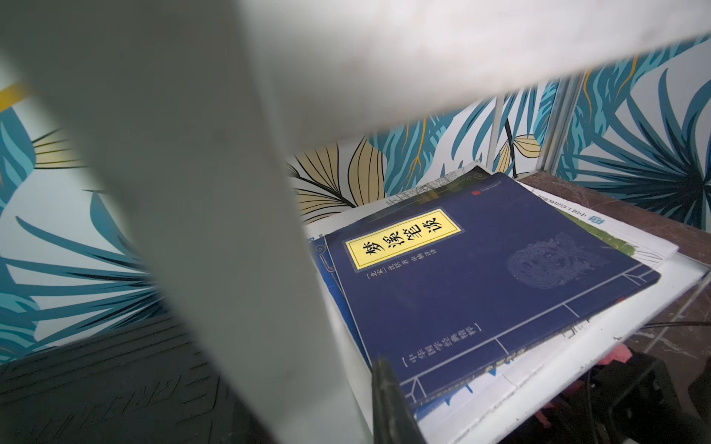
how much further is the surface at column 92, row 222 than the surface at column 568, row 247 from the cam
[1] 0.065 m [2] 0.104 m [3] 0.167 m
[3] 0.167 m
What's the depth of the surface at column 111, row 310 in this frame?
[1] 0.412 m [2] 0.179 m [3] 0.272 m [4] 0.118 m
[1] 0.412 m
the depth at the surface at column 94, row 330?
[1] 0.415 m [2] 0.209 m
[1] 0.415 m
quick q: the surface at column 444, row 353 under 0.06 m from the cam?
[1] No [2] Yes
[1] No
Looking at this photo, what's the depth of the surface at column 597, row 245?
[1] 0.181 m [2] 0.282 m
[1] 0.181 m
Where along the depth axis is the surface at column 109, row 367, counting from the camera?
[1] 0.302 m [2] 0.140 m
[1] 0.302 m
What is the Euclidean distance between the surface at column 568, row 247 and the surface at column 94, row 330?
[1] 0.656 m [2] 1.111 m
[1] 0.656 m
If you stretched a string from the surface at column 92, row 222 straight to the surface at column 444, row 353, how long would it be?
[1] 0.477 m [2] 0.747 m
[1] 0.477 m
